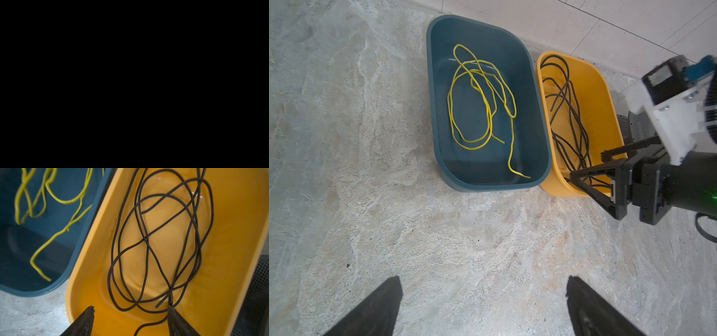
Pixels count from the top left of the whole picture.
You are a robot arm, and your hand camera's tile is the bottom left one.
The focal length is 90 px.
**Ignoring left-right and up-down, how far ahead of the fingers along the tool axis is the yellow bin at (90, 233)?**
I'd say 3.8 centimeters.

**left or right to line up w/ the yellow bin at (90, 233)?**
Left, I think.

